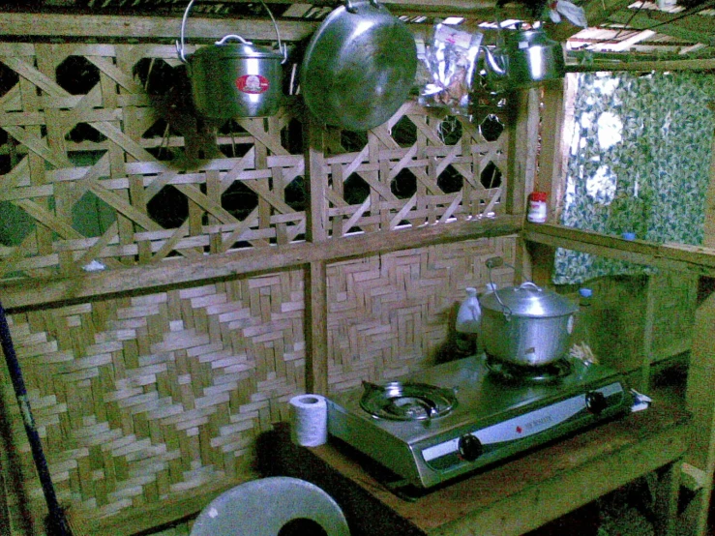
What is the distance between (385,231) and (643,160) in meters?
1.85

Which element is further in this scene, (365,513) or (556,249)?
(556,249)

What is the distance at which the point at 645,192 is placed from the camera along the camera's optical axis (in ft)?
12.1

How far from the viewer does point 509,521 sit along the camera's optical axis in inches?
81.6

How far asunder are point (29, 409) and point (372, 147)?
174 cm

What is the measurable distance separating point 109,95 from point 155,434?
135 cm

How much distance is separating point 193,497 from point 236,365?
59cm

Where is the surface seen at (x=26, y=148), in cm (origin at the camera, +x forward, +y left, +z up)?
(206, 114, 41)

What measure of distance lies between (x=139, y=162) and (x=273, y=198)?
1.83 feet

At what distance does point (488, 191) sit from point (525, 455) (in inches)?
56.4

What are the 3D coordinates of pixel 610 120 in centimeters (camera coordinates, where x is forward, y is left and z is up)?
(341, -144, 84)

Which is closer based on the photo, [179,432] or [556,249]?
[179,432]

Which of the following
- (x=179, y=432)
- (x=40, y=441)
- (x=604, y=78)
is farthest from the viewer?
(x=604, y=78)

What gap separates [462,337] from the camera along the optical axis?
314cm

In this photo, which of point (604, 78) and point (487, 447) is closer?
point (487, 447)

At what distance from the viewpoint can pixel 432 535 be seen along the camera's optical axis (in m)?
1.86

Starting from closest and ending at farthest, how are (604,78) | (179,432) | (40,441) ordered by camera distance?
1. (40,441)
2. (179,432)
3. (604,78)

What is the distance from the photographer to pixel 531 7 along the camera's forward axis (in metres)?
2.81

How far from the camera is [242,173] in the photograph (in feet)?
8.10

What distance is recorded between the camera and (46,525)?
89.7 inches

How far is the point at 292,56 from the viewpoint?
7.85ft

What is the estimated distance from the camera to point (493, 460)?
218 cm

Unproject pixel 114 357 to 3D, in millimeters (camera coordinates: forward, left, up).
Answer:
(2350, 951, -350)
